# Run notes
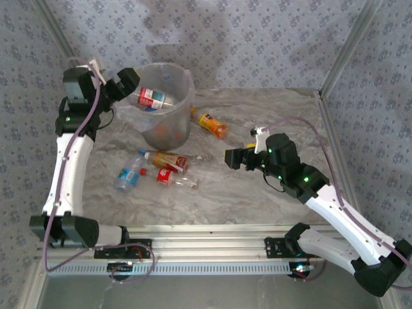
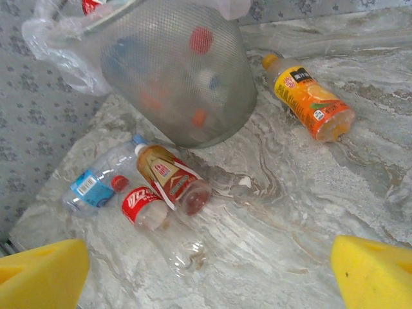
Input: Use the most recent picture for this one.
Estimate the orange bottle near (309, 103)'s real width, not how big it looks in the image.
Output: 53 mm
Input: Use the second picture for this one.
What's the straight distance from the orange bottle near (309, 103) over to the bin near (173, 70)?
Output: 198 mm
